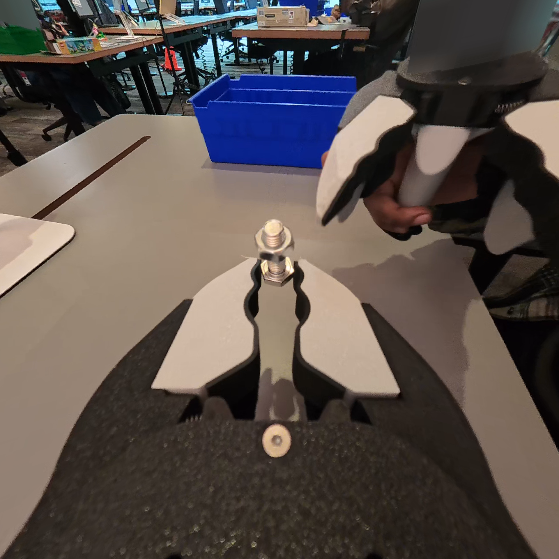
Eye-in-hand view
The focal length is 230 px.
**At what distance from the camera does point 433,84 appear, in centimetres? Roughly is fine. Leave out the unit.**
13

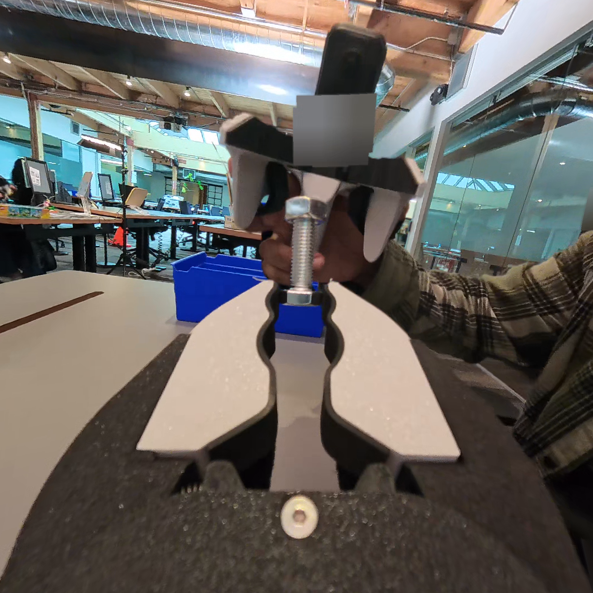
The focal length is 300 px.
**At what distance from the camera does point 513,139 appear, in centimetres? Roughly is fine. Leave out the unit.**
274

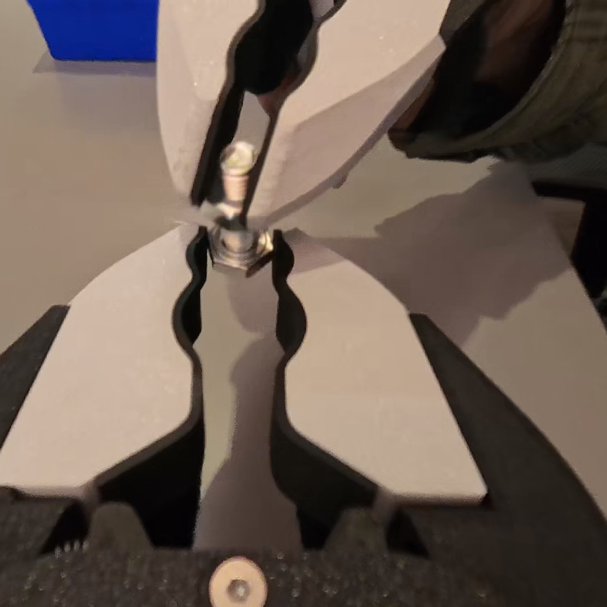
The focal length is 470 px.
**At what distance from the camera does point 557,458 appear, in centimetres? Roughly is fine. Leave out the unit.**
8

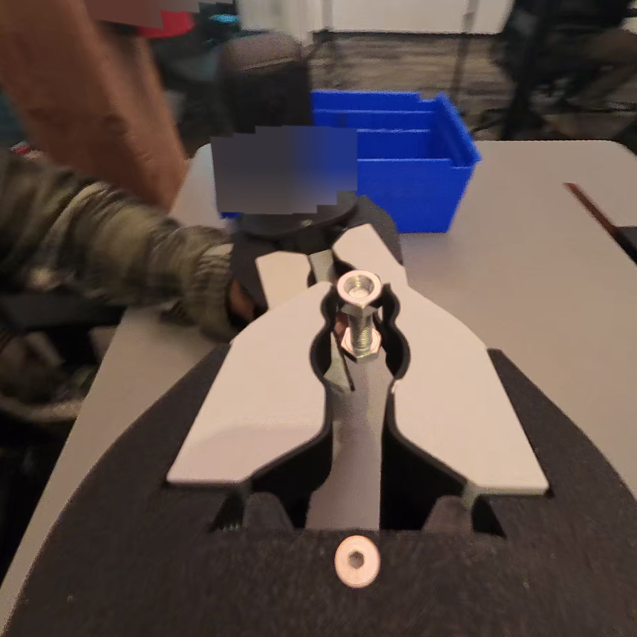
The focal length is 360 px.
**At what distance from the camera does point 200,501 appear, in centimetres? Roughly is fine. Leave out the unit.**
6

